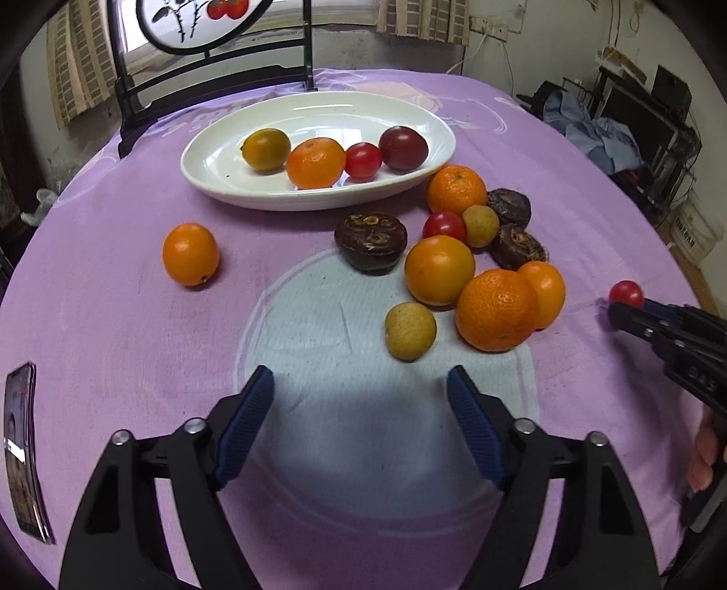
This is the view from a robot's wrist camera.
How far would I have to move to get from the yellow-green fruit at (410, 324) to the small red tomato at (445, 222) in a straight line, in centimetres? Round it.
7 centimetres
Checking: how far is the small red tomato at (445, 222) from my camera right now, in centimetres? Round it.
16 centimetres
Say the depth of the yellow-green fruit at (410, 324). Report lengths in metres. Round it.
0.13 metres
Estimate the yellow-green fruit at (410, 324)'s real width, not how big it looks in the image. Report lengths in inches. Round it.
1 inch
